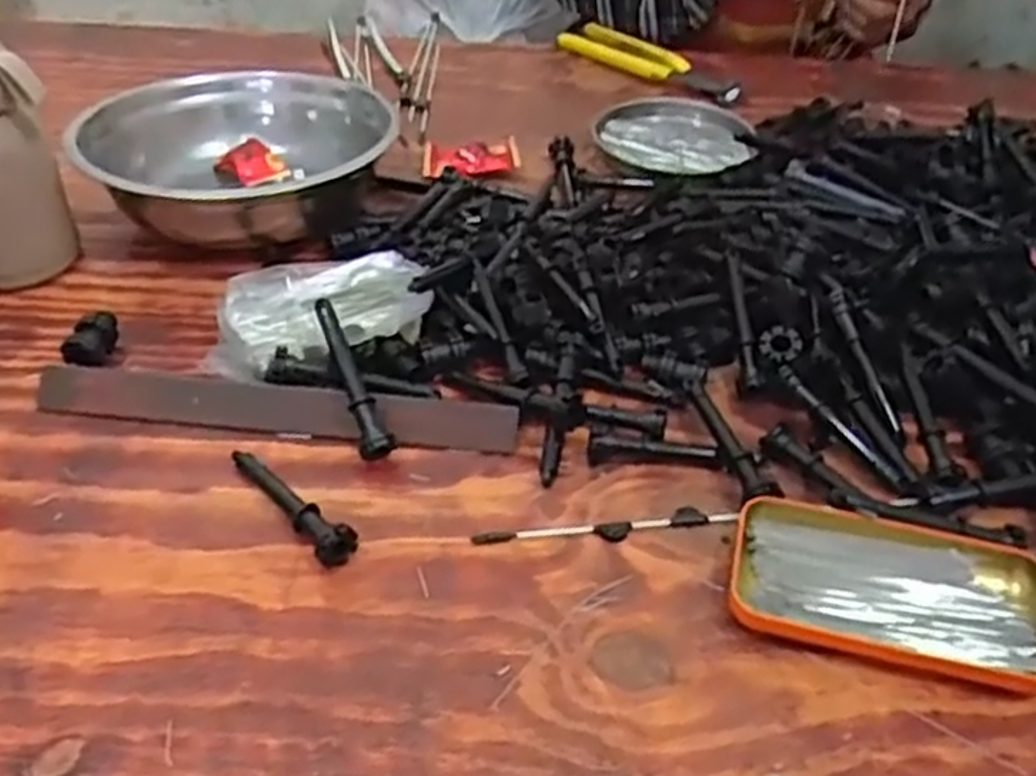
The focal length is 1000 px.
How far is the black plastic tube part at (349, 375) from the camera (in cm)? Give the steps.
Edges: (314, 304), (385, 457)
Actual span parallel to the image plane ≈ 9.2 cm
Span in the image = sqrt((385 - 314)^2 + (457 - 304)^2) = 169 px
Depth = focal length * actual span / span in the image = 1000 * 9.2 / 169 = 54.4 cm
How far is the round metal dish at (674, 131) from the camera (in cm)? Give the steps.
Edges: (592, 132), (753, 132)
Actual span parallel to the image plane ≈ 13.2 cm
Span in the image = 753 - 592 = 161 px
Depth = focal length * actual span / span in the image = 1000 * 13.2 / 161 = 82.0 cm
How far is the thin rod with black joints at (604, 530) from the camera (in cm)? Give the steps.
Edges: (478, 545), (738, 513)
Actual span parallel to the image plane ≈ 13.1 cm
Span in the image = sqrt((738 - 478)^2 + (545 - 513)^2) = 262 px
Depth = focal length * actual span / span in the image = 1000 * 13.1 / 262 = 50.0 cm
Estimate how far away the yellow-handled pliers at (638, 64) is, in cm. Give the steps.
Edges: (564, 31), (740, 95)
Actual span parallel to the image plane ≈ 17.9 cm
Span in the image = sqrt((740 - 564)^2 + (95 - 31)^2) = 187 px
Depth = focal length * actual span / span in the image = 1000 * 17.9 / 187 = 95.7 cm
